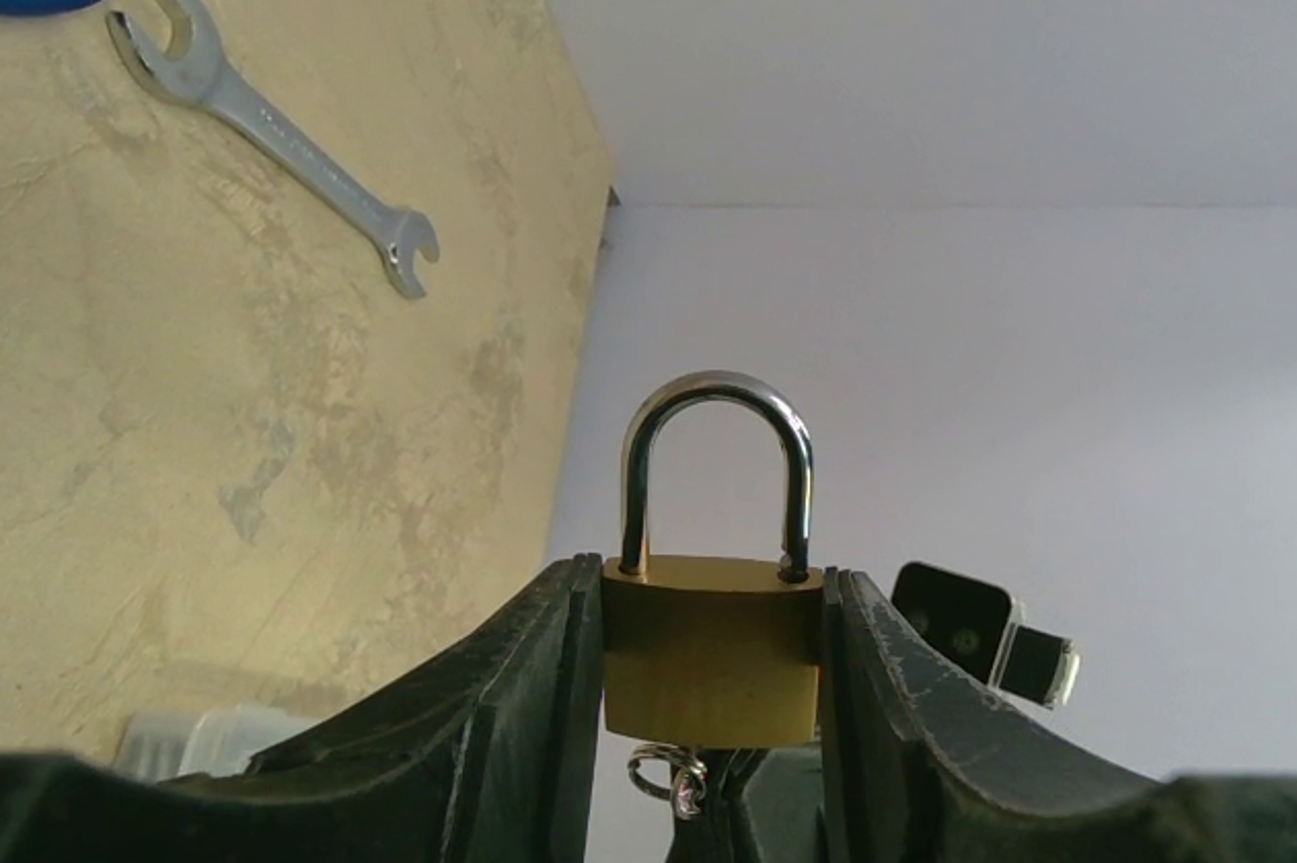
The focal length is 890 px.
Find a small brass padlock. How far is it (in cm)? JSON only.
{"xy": [710, 650], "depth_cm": 13.8}
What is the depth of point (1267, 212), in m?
0.841
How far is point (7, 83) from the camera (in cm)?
27.3
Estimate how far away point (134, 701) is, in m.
0.332
